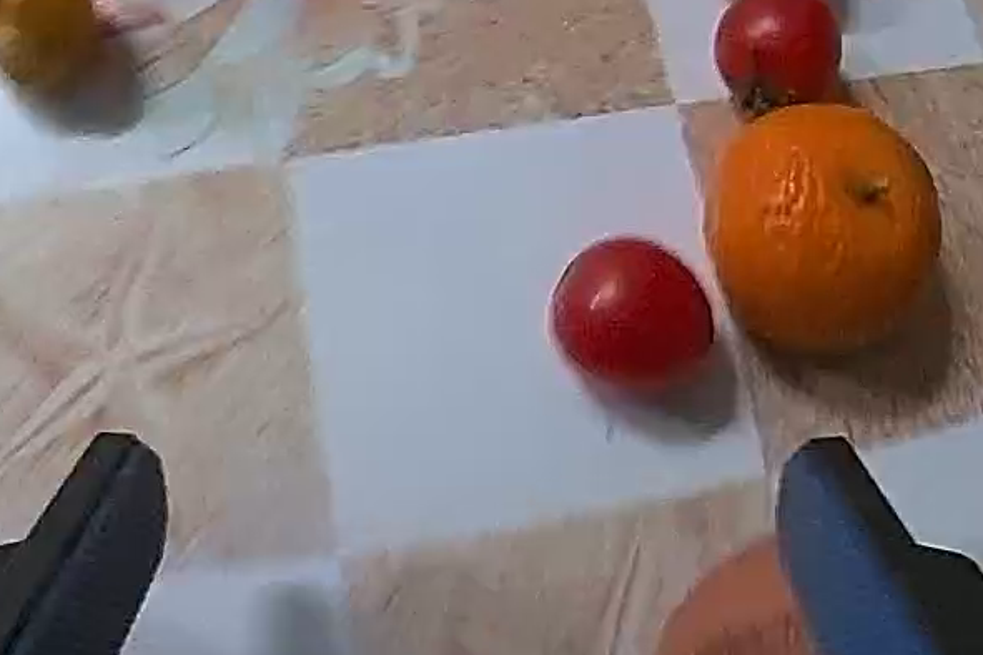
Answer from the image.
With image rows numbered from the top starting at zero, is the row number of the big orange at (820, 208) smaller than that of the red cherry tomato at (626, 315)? yes
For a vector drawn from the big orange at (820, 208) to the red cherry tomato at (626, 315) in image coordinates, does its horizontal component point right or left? left
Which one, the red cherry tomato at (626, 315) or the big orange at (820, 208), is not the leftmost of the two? the big orange
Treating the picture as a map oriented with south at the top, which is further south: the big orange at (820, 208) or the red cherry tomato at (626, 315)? the big orange
